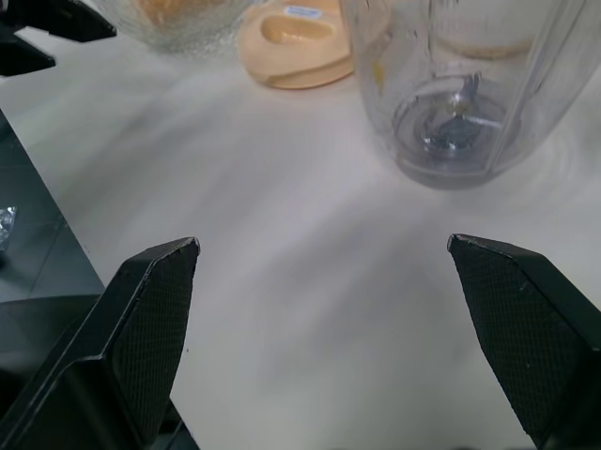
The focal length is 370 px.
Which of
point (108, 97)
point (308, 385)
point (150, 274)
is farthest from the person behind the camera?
point (108, 97)

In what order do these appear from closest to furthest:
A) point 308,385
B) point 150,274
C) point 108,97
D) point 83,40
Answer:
point 150,274 → point 308,385 → point 83,40 → point 108,97

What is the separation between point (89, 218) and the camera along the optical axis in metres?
0.277

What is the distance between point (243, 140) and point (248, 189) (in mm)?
52

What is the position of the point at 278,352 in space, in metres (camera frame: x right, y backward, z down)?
(-0.009, -0.188, 0.065)

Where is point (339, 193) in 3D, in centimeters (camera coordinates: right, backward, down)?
(2.8, -23.3, -2.0)

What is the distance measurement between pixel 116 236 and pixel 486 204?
240 millimetres

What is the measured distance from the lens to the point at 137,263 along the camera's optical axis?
0.073 m

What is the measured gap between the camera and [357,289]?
19.5cm

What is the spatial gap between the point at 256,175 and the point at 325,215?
6.2cm

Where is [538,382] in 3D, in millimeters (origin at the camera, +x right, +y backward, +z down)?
(44, -66, 29)

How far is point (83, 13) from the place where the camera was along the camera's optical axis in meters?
0.253

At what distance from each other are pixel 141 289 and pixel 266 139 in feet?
0.738

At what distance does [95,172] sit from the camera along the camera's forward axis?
12.09 inches

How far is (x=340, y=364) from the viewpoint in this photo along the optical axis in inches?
6.96

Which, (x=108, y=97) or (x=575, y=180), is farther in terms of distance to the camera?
(x=108, y=97)

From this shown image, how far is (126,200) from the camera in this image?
0.279m

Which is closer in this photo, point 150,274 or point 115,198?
point 150,274

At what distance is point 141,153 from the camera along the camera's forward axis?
0.306 meters

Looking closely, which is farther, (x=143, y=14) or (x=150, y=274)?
(x=143, y=14)

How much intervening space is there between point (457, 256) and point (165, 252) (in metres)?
0.074

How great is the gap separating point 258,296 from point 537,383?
0.509 ft

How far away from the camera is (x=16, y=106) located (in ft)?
1.311
